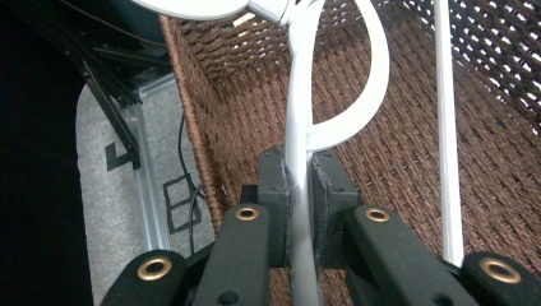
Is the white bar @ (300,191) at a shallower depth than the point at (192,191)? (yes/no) Yes.
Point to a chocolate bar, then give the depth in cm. The camera can't see the chocolate bar from here.
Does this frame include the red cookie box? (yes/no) No.
